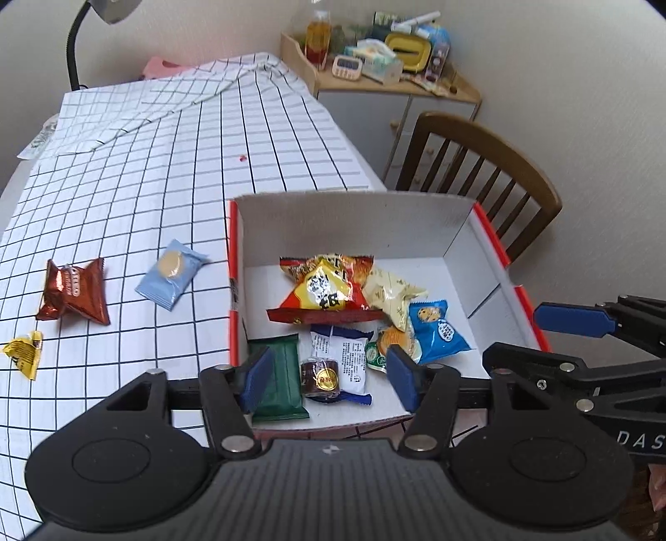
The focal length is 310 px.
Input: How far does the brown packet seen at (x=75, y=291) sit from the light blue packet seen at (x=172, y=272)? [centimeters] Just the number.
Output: 12.6
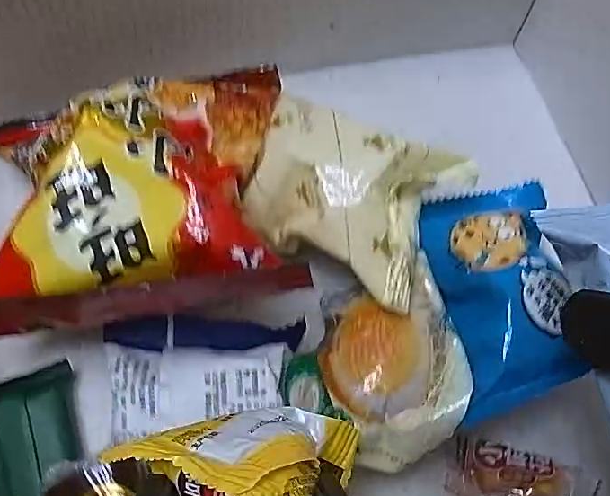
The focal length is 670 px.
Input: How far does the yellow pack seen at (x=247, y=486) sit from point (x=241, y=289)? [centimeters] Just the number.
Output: 6.9
